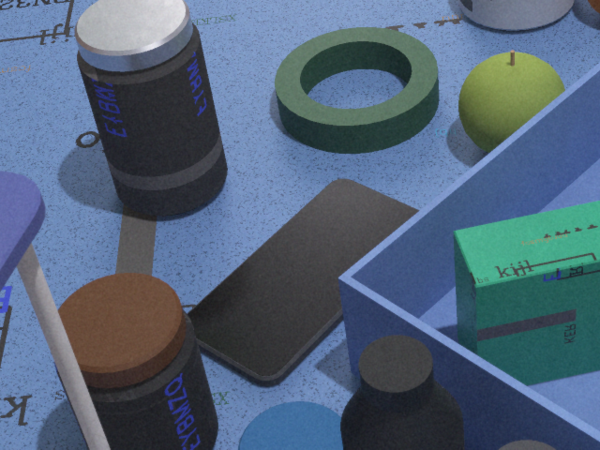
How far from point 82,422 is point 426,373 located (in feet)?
0.447

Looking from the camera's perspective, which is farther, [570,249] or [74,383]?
[570,249]

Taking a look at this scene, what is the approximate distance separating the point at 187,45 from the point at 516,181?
0.676 feet

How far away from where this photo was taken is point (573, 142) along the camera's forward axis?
71.1 centimetres

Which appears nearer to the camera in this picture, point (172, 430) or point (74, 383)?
point (74, 383)

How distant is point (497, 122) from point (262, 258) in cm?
16.5

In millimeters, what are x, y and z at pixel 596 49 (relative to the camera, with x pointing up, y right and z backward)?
(123, 207, -834)

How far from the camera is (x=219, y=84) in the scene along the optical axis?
33.74 inches

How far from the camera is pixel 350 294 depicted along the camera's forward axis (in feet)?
1.967

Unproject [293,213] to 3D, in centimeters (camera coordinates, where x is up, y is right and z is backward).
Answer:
(0.7, -0.4, -74.9)

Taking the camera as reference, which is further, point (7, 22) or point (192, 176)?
point (7, 22)

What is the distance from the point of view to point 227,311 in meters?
0.683

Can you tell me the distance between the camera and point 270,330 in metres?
0.668

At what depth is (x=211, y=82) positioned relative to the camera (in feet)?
2.824

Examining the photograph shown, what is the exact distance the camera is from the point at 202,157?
736 mm

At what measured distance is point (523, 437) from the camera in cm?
55.5

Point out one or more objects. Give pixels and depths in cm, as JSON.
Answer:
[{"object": "jar", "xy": [152, 103], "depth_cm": 69.3}, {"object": "phone", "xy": [293, 283], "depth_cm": 69.3}]

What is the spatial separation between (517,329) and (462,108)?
195 millimetres
